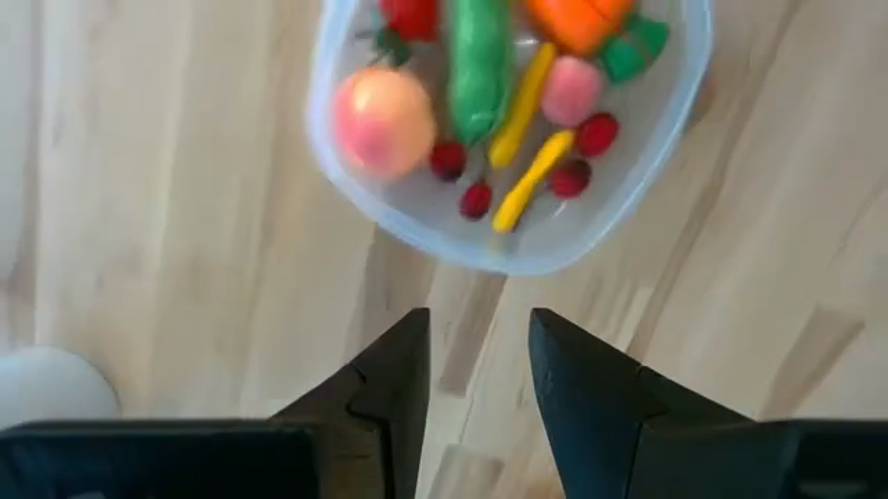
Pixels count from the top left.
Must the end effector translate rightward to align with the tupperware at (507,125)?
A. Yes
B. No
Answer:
A
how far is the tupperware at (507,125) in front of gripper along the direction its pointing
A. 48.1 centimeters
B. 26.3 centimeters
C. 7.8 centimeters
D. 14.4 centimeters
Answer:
D
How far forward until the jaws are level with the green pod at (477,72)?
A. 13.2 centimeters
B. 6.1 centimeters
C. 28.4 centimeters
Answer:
A
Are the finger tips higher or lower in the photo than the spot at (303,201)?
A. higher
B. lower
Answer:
B
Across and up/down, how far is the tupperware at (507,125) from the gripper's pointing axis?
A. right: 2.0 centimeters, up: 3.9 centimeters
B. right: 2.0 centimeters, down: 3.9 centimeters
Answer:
A
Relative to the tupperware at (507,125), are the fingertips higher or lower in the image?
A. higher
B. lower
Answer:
B
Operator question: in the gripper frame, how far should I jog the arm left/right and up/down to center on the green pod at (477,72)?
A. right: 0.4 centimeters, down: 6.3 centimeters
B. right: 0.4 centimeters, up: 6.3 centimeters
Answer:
B
